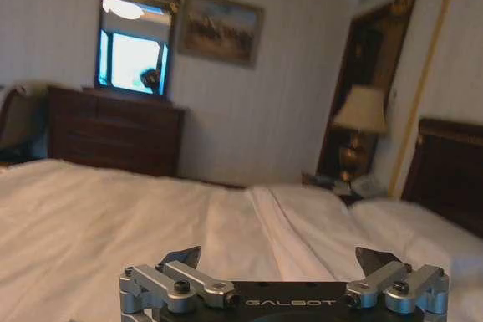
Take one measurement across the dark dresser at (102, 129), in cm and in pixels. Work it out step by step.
Real size ≈ 114.7 cm
Opposite edges: (48, 121), (181, 142)
Size in pixels = sqrt((181 - 48)^2 + (142 - 121)^2) = 135 px
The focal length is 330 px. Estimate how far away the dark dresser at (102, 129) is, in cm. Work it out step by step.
Depth = focal length * real size / size in pixels = 330 * 114.7 / 135 = 280.4 cm
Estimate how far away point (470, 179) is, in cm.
163.9
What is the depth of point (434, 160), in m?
1.92
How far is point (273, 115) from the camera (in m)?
3.64
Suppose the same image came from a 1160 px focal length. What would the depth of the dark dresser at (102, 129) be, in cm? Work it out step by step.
Depth = focal length * real size / size in pixels = 1160 * 114.7 / 135 = 985.6 cm
